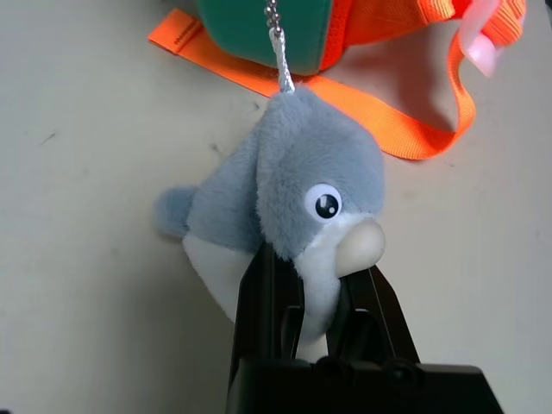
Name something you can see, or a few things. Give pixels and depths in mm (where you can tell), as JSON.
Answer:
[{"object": "chain", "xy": [278, 44]}, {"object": "plush toy", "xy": [285, 202], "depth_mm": 102}]

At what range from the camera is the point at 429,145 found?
0.236m

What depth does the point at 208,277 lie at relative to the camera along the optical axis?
0.450 ft

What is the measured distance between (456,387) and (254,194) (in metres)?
0.083

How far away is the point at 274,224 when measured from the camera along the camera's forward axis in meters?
0.104

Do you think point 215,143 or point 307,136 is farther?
point 215,143

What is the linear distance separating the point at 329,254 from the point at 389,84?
206mm

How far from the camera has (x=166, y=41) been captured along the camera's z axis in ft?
0.837

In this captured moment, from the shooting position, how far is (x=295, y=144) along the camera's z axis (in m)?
0.109

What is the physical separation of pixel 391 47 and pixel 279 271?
247mm

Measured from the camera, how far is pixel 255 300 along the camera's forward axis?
0.087 m

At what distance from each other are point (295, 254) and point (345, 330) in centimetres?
2.5

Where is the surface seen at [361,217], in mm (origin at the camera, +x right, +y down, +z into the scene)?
(26, 3, 102)

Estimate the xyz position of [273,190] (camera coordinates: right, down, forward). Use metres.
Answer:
(-0.001, -0.006, 0.106)

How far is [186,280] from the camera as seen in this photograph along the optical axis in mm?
193

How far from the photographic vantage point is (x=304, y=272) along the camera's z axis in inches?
3.88

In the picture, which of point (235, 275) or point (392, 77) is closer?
point (235, 275)

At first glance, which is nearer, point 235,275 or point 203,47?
point 235,275
